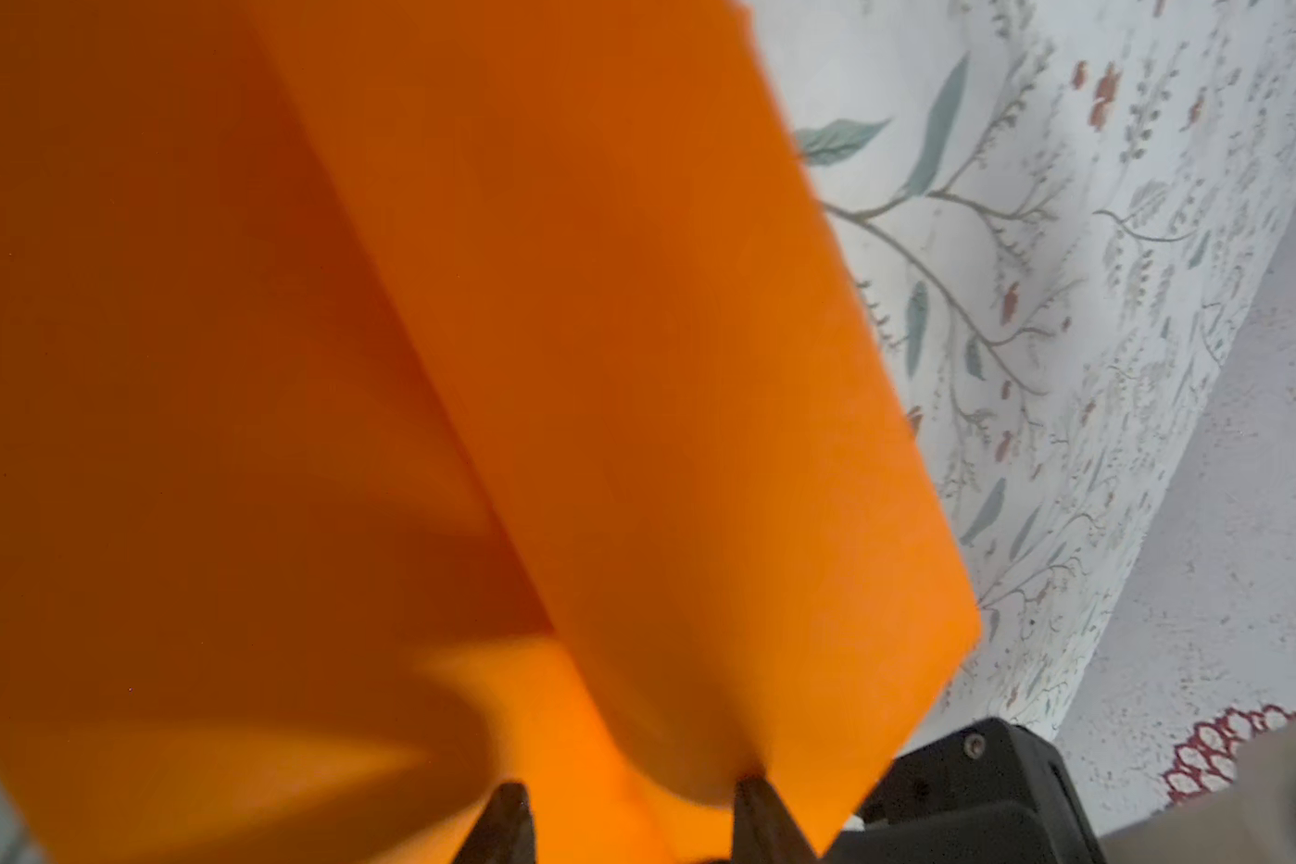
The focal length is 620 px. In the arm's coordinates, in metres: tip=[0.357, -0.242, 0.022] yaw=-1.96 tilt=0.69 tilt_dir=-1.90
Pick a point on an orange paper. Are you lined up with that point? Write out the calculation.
Orange paper: at (361, 459)
Going straight down, the gripper lands at: (574, 751)
Offset right in the image ≈ -0.023 m
Offset up in the image ≈ 0.056 m
Image right, in the arm's axes = (cos(yaw), sin(yaw)) = (cos(-1.96), sin(-1.96)) = (-0.379, -0.925)
Image up, in the arm's axes = (-sin(yaw), cos(yaw)) = (0.925, -0.379)
Move = offset right × image right + offset up × image up = -0.023 × (-0.379, -0.925) + 0.056 × (0.925, -0.379) = (0.061, 0.000) m
Goal = tip + move = (0.357, -0.242) + (0.061, 0.000) = (0.418, -0.242) m
Distance to move = √(0.061² + 0.000²) = 0.061 m
Lined up (within 0.02 m)? 0.061 ≥ 0.02, so no
